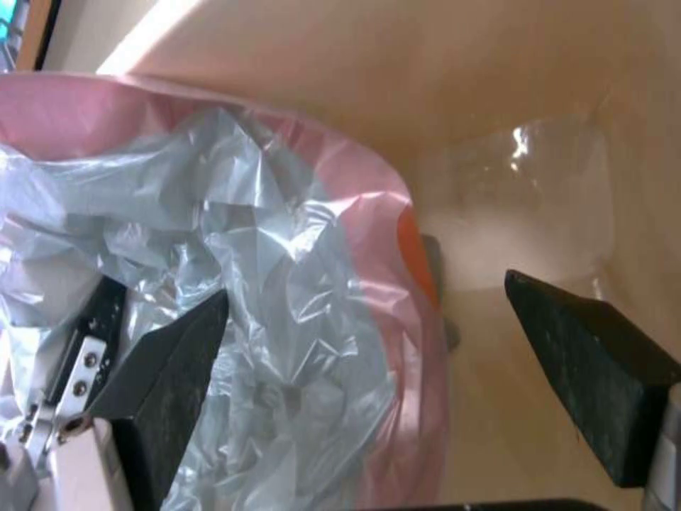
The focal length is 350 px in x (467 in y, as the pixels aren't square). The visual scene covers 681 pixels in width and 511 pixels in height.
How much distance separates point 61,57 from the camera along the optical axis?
353 mm
